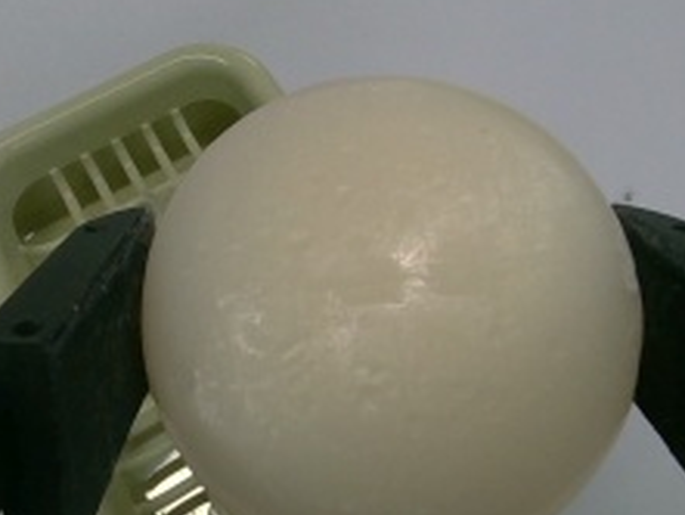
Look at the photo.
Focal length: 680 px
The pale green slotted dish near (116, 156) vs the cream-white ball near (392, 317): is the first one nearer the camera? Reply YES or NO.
NO

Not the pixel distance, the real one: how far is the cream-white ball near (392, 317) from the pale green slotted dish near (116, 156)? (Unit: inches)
4.9 in

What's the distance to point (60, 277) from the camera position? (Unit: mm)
77 mm

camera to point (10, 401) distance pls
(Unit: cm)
6.6 cm

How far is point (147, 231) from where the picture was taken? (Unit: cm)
8.9 cm

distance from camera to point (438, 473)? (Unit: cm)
7.1 cm

